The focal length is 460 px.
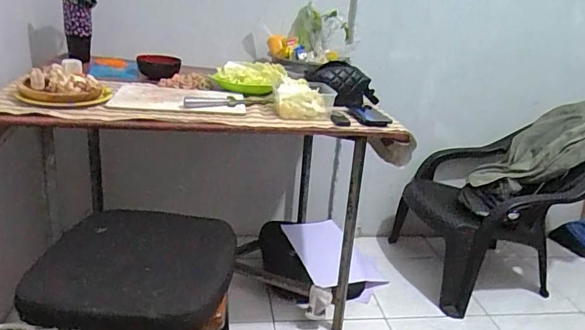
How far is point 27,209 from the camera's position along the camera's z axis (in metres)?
1.22

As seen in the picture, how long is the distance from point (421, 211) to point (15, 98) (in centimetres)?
167.3

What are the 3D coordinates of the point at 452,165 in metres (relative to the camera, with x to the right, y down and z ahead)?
(0.725, 0.001, 2.083)

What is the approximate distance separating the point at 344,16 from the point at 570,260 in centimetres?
160.2

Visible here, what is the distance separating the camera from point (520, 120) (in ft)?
7.35

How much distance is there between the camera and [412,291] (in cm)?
182.3

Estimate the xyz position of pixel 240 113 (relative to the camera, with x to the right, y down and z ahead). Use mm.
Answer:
(-140, -139, 1246)

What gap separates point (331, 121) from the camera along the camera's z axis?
121.3 centimetres

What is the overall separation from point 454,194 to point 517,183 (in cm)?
27.3

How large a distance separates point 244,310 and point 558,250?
1.62m

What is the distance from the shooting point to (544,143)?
6.183ft

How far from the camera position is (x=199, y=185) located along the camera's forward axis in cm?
122.6

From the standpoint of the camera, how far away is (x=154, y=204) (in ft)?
4.09

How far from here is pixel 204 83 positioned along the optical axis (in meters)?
1.47

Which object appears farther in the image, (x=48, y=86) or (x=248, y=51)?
(x=248, y=51)

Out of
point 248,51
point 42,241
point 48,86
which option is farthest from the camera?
point 248,51

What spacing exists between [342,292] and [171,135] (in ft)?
2.61

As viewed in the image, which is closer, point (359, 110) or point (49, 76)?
point (49, 76)

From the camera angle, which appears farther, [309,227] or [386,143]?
[309,227]

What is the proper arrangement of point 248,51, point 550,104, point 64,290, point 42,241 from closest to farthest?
point 64,290 < point 42,241 < point 248,51 < point 550,104

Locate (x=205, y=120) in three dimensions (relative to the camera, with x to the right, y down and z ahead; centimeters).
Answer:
(-21.8, -11.2, 115.5)

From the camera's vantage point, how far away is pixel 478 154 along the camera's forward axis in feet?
6.83

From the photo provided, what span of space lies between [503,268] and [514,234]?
1.376 feet
